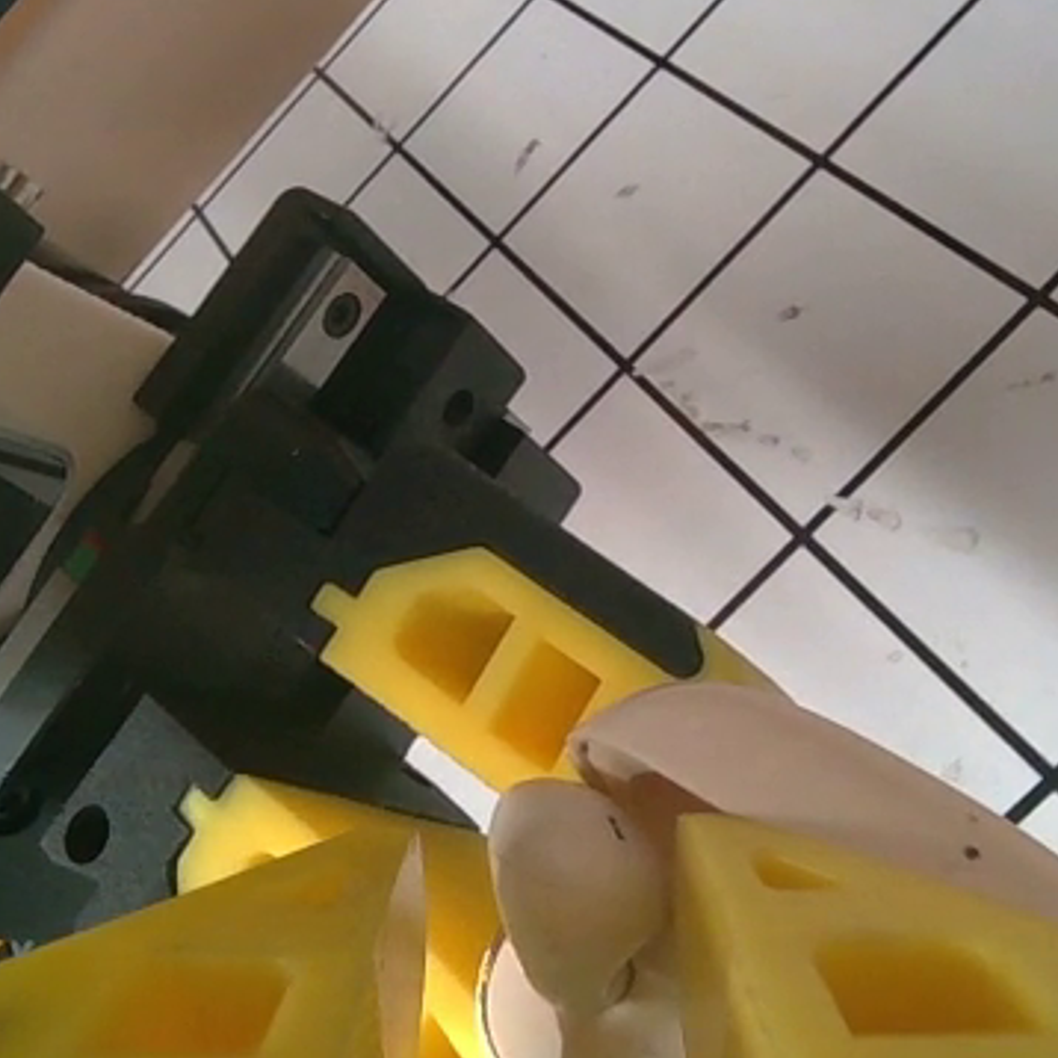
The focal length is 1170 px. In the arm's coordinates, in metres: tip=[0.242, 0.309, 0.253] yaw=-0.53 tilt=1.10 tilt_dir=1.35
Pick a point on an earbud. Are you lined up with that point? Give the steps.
Earbud: at (580, 896)
Going straight down, the gripper lands at: (561, 886)
Error right in the picture ≈ 0.001 m
Error up in the picture ≈ 0.000 m
Picture right, in the arm's axes = (cos(yaw), sin(yaw)) = (cos(-0.53), sin(-0.53)) = (0.863, -0.506)
Picture up, in the arm's axes = (-sin(yaw), cos(yaw)) = (0.506, 0.863)
Move = error right × picture right + error up × picture up = 0.001 × (0.863, -0.506) + 0.000 × (0.506, 0.863) = (0.001, -0.001) m
Goal = tip + move = (0.242, 0.309) + (0.001, -0.001) = (0.243, 0.308) m
Length of the move = √(0.001² + (-0.001)²) = 0.001 m
Lined up (within 0.02 m)? 0.001 < 0.02, so yes
